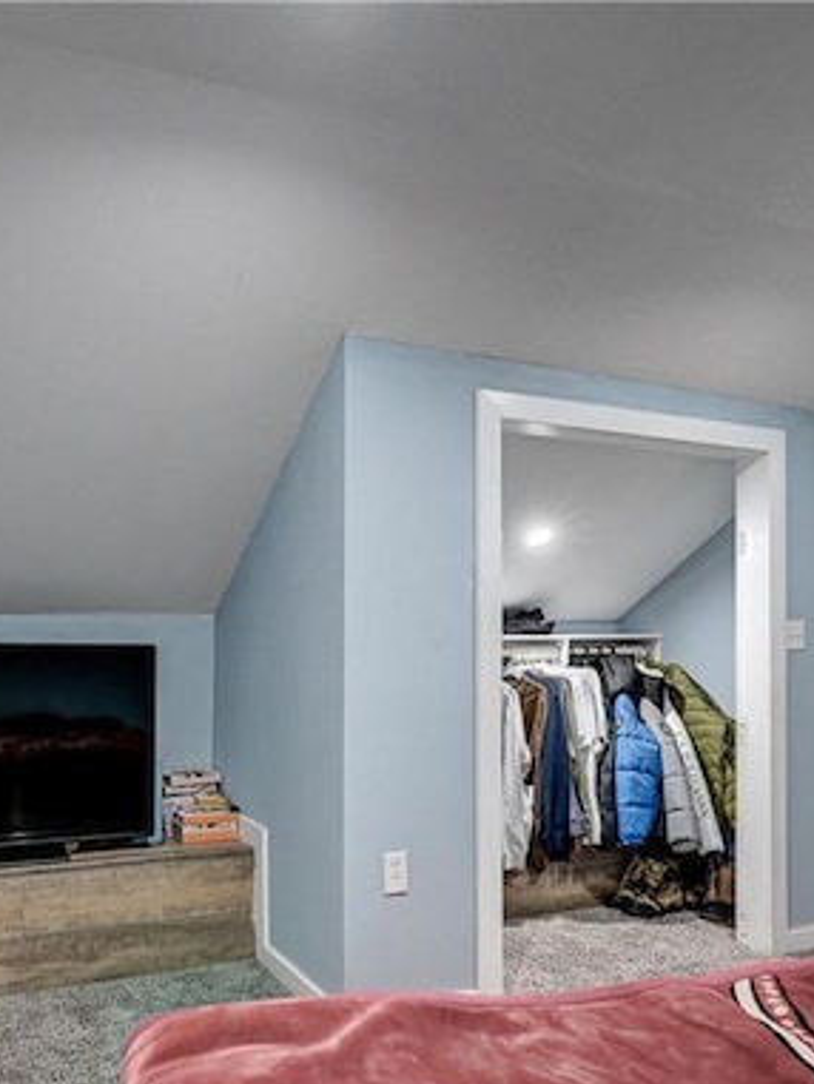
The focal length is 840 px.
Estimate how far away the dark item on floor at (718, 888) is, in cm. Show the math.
Edge pixels: (717, 858), (717, 924)
Actual size ~ 28.4 cm
Size in the image = 924 - 858 = 66 px
Depth = focal length * actual size / size in the image = 840 * 28.4 / 66 = 361.5 cm
